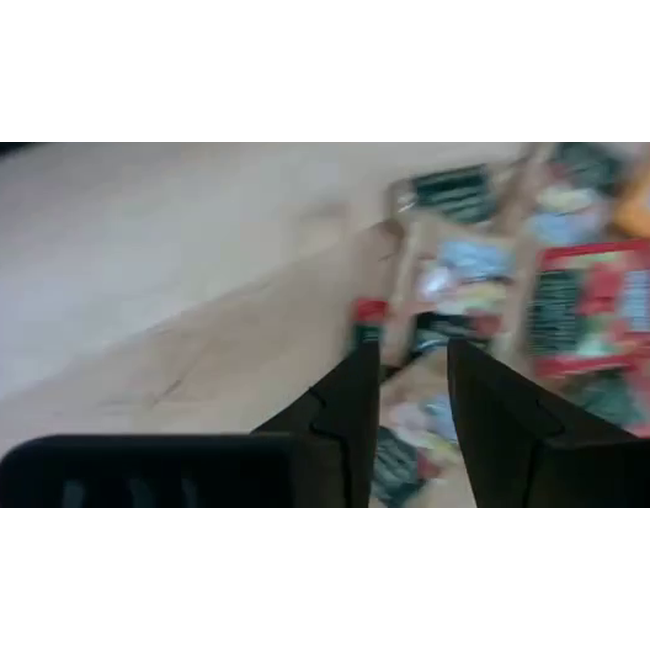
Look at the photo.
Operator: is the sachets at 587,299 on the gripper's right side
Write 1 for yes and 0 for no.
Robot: 1
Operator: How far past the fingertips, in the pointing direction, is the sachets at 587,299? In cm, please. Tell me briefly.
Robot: Looks like 9.7 cm.
